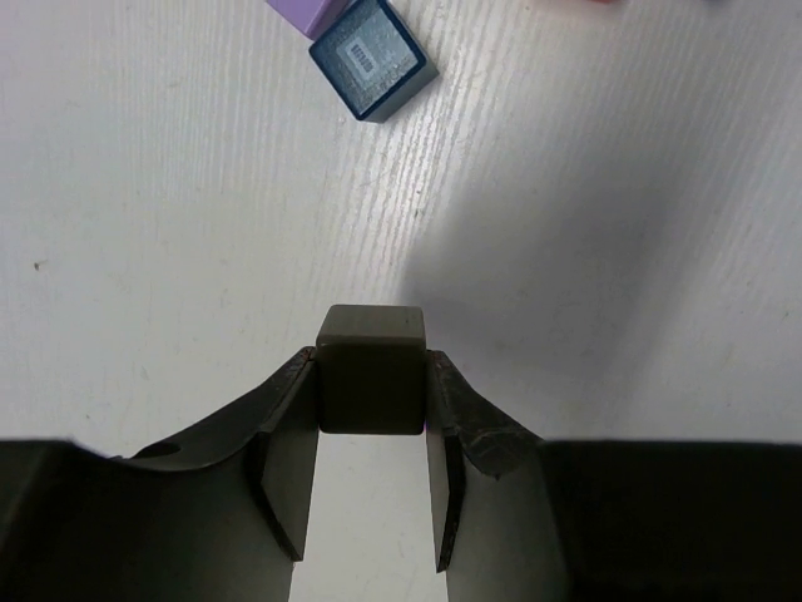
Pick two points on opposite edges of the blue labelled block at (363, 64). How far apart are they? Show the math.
Actual span ≈ 3.0 cm
Edge pixels: (333, 87), (409, 31)
Span in pixels = √((409 − 333)² + (87 − 31)²) = 94 px
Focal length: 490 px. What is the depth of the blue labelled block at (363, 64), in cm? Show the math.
Distance = focal length × actual span ÷ span in pixels = 490 × 3.0 ÷ 94 = 15.6 cm
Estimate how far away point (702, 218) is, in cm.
17.8
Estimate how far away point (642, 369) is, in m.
0.201
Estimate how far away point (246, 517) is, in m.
0.071
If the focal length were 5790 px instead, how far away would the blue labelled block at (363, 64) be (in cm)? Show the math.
Distance = focal length × actual span ÷ span in pixels = 5790 × 3.0 ÷ 94 = 184.8 cm
